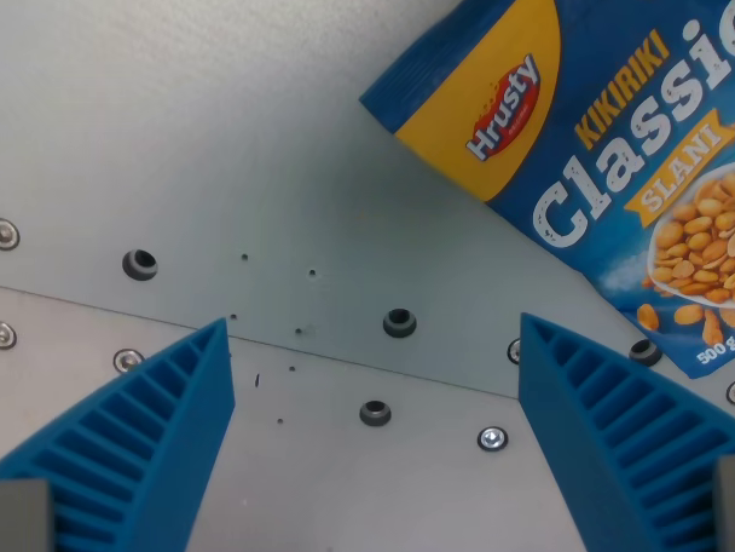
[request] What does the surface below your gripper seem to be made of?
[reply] It seems to be made of grey metal panels.
[request] depth of the grey metal table at (195, 130)
No need to be exact.
[reply] 14 inches.
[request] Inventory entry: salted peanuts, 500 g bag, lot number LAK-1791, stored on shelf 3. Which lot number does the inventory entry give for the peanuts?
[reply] The lot number is LAK-1791.
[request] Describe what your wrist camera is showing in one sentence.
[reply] Two blue ribbed gripper fingers are open above a grey surface with holes and screws, and a blue and yellow bag of Hrusty Kikiriki Classic peanuts lies at the upper right.
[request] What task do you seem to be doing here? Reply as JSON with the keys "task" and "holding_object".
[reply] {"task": "possibly getting ready to pick up the snack bag", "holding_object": false}
